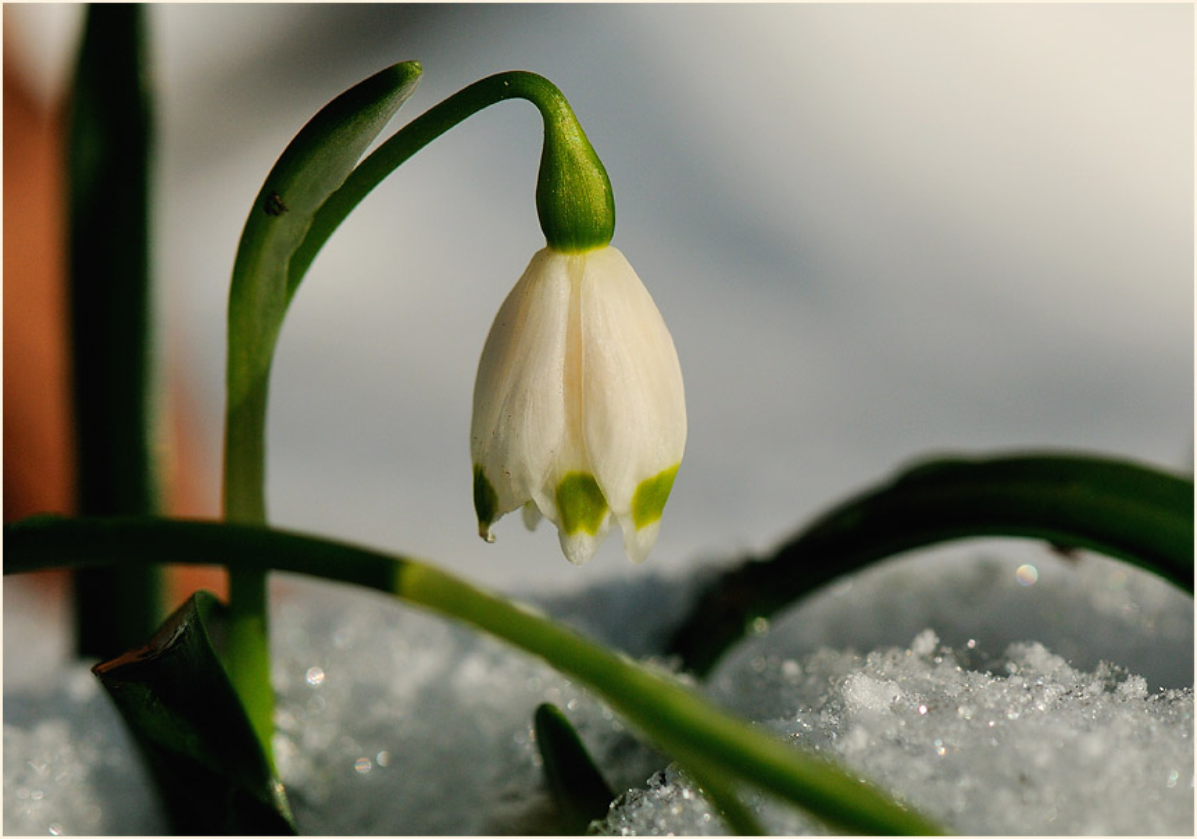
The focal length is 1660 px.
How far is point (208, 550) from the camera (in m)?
0.147
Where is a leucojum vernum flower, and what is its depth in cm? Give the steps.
Location: (579, 377)
Endpoints: (567, 106), (579, 564)
Size in the image = sqrt((579 - 567)**2 + (564 - 106)**2) = 458 px
True size ~ 4.1 cm
Distance = focal length * true size / size in the image = 1660 * 4.1 / 458 = 14.9 cm
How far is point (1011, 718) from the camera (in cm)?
14.4
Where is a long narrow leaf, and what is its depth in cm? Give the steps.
Location: (957, 513)
Endpoints: (674, 634), (1190, 484)
Size in the image = sqrt((1190 - 674)**2 + (634 - 484)**2) = 537 px
True size ~ 5.7 cm
Distance = focal length * true size / size in the image = 1660 * 5.7 / 537 = 17.6 cm
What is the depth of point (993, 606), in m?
0.200
